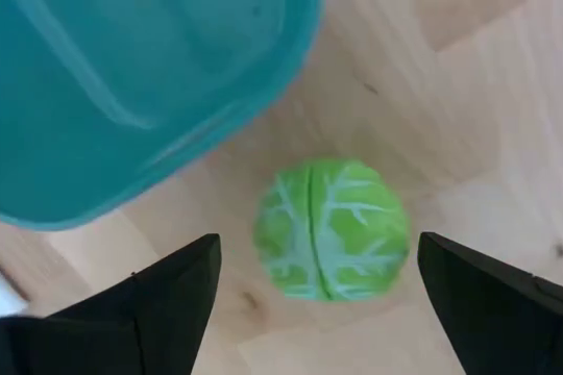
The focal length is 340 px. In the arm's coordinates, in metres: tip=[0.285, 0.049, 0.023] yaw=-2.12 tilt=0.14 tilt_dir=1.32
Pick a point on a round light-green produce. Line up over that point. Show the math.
Round light-green produce: at (332, 225)
Going straight down, the gripper lands at: (318, 246)
Gap right in the image ≈ 0.004 m
Gap up in the image ≈ 0.008 m
Image right, in the arm's axes = (cos(yaw), sin(yaw)) = (cos(-2.12), sin(-2.12)) = (-0.522, -0.853)
Image up, in the arm's axes = (-sin(yaw), cos(yaw)) = (0.853, -0.522)
Move = gap right × image right + gap up × image up = 0.004 × (-0.522, -0.853) + 0.008 × (0.853, -0.522) = (0.005, -0.008) m
Target = tip + move = (0.285, 0.049) + (0.005, -0.008) = (0.290, 0.041) m
Length of the move = √(0.005² + (-0.008)²) = 0.009 m
Lined up already (within 0.02 m)? 0.009 < 0.02, so yes
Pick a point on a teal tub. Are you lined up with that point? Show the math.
Teal tub: at (104, 86)
Going straight down, the gripper lands at: (318, 246)
Gap right in the image ≈ -0.081 m
Gap up in the image ≈ 0.046 m
Image right, in the arm's axes = (cos(yaw), sin(yaw)) = (cos(-2.12), sin(-2.12)) = (-0.522, -0.853)
Image up, in the arm's axes = (-sin(yaw), cos(yaw)) = (0.853, -0.522)
Move = gap right × image right + gap up × image up = -0.081 × (-0.522, -0.853) + 0.046 × (0.853, -0.522) = (0.082, 0.045) m
Target = tip + move = (0.285, 0.049) + (0.082, 0.045) = (0.367, 0.094) m
Length of the move = √(0.082² + 0.045²) = 0.094 m
Lined up (within 0.02 m)? 0.094 ≥ 0.02, so no
